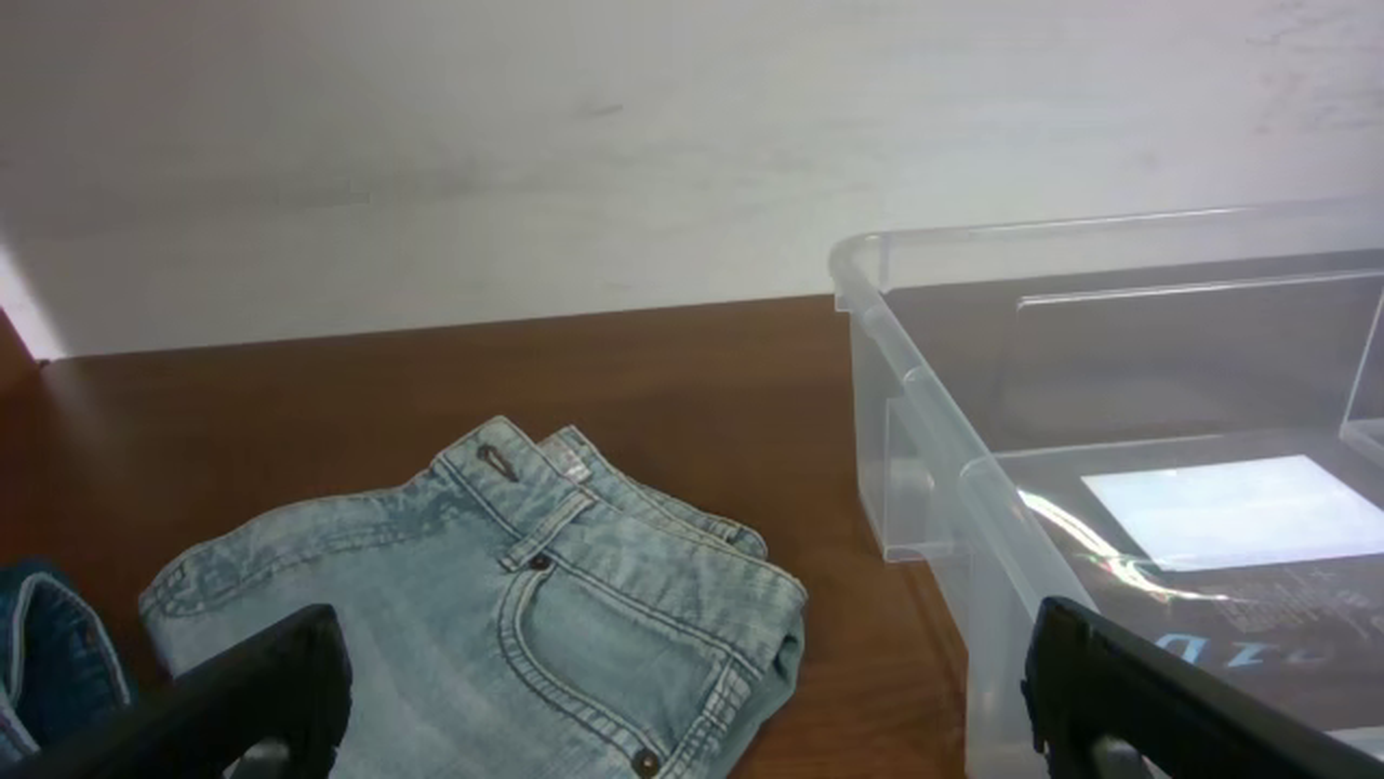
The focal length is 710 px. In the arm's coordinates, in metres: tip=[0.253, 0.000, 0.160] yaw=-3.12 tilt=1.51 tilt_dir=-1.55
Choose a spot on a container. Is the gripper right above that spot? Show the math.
Container: at (1121, 366)
Where the gripper would land: below the image
Offset right in the image ≈ 0.225 m
Offset up in the image ≈ 0.268 m
Image right, in the arm's axes = (cos(yaw), sin(yaw)) = (cos(-3.12), sin(-3.12)) = (-1.000, -0.022)
Image up, in the arm's axes = (-sin(yaw), cos(yaw)) = (0.022, -1.000)
Move = offset right · image right + offset up · image up = 0.225 · (-1.000, -0.022) + 0.268 · (0.022, -1.000) = (-0.219, -0.273) m
New position = tip + move = (0.253, 0.000) + (-0.219, -0.273) = (0.034, -0.273) m
Distance to move = √((-0.219)² + (-0.273)²) = 0.350 m
Lined up (within 0.02 m)? 0.350 ≥ 0.02, so no
